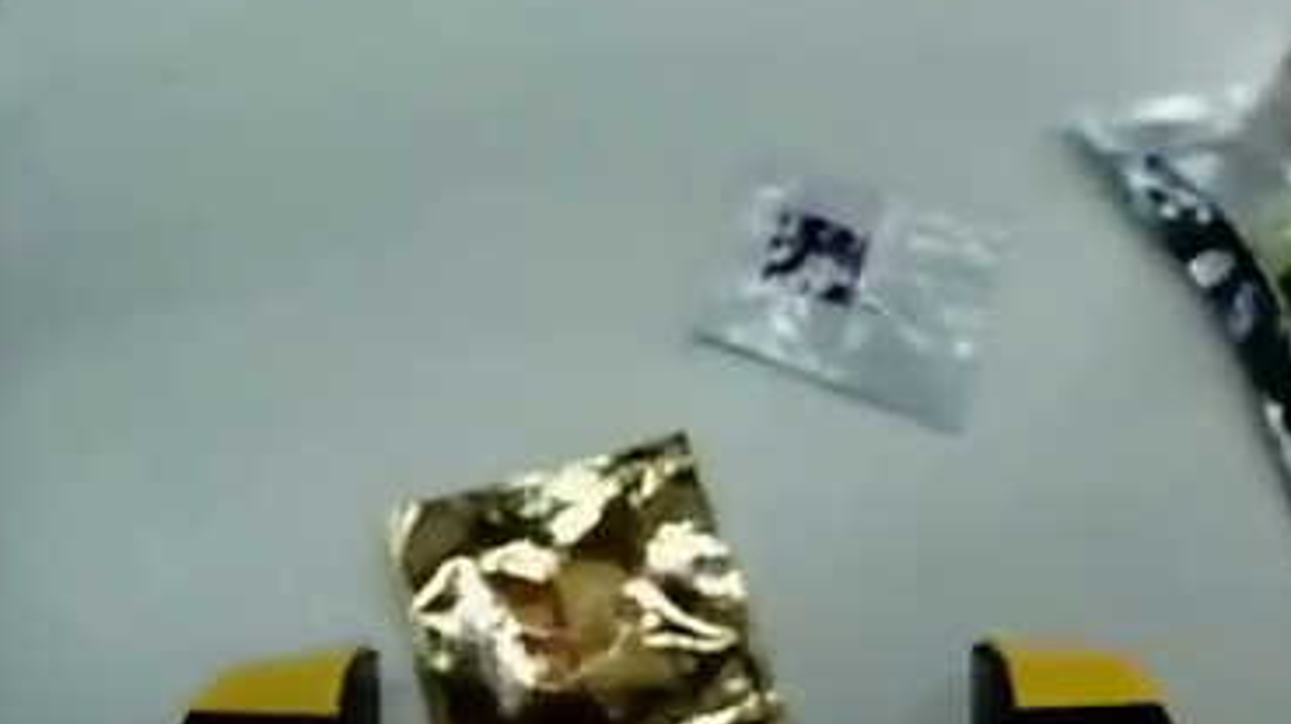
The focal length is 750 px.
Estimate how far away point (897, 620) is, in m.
0.13
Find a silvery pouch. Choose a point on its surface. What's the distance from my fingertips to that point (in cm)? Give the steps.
Where the fingertips would meet: pixel (637, 622), depth ≈ 12.4 cm
Silvery pouch: pixel (855, 288), depth ≈ 16.9 cm
Forward = object depth − fingertip depth = 16.9 − 12.4 = 4.5 cm
Right of the fingertips ≈ 5.0 cm
Down from the fingertips ≈ -6.2 cm
Total distance = √(forward² + right² + down²) = √(4.5² + 5.0² + (-6.2)²) = 9.1 cm
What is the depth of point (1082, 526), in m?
0.14
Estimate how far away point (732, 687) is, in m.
0.12
